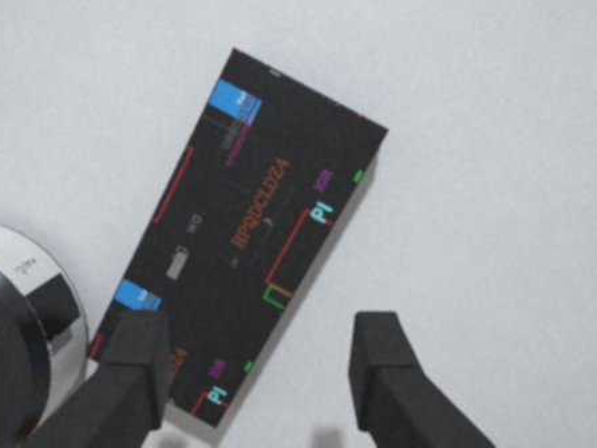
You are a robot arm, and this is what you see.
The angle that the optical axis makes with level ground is 75°.
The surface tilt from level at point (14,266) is 90°.
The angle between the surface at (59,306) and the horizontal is 90°.
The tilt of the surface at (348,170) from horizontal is 0°.
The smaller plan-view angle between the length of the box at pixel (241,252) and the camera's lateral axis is 62°.
